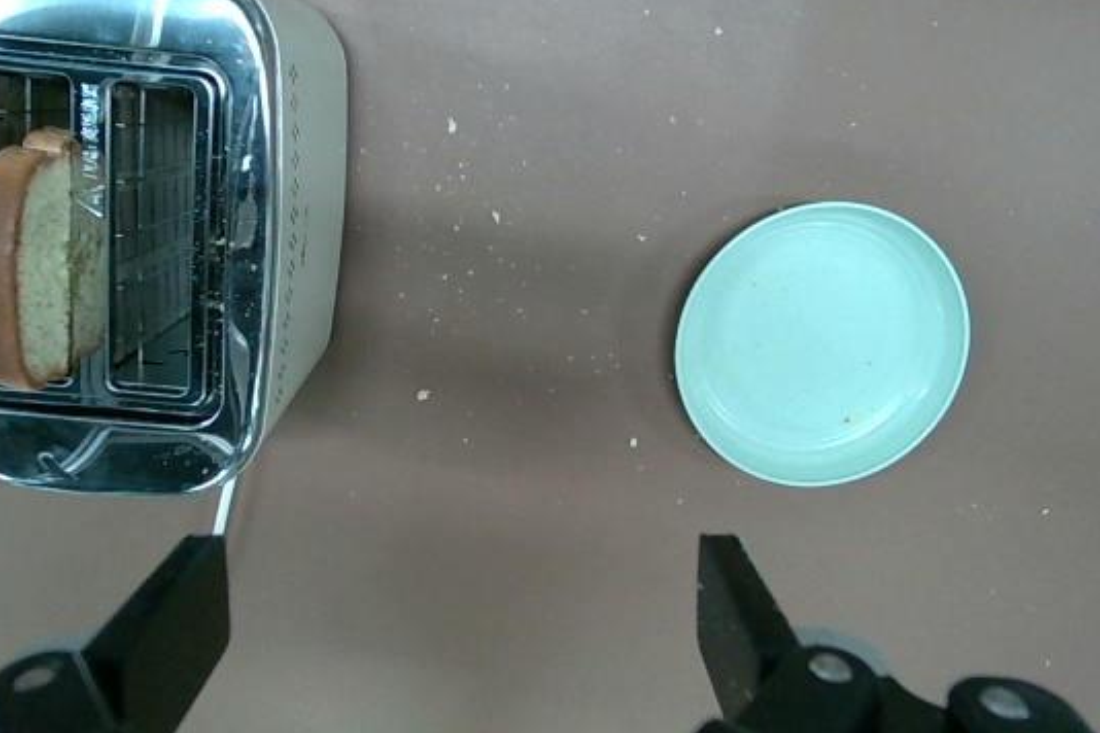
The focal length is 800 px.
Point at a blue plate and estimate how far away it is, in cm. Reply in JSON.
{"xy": [827, 322], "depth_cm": 54.4}
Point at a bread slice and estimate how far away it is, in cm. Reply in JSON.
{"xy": [36, 239], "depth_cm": 31.1}
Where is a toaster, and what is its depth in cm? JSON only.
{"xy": [194, 85], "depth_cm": 33.3}
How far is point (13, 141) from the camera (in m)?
0.344
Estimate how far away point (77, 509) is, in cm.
56.6
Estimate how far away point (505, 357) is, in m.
0.550
